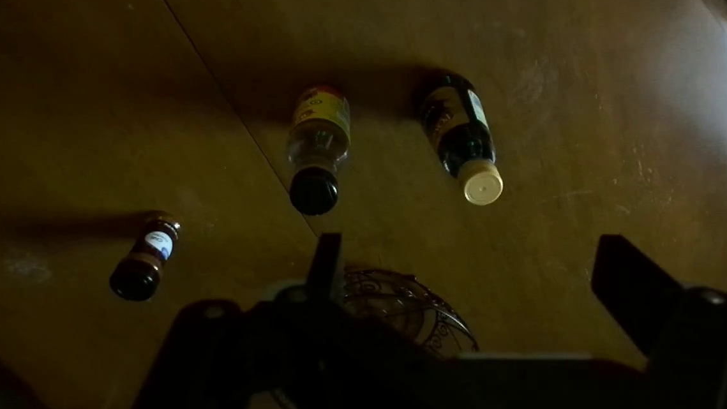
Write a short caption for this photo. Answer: Dim view past a gripper
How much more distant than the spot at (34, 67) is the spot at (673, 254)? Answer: Approximately 6.6in.
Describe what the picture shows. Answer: Three bottles stand on a dimly lit brown wooden table, with a dark curled-metal object partly hidden behind a black gripper.
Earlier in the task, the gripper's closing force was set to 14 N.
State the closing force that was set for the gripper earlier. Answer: 14 N
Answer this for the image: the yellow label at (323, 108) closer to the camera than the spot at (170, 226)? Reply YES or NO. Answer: YES.
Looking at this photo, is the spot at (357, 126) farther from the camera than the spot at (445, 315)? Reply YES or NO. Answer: NO.
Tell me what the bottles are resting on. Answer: The bottles are on a brown wooden surface.
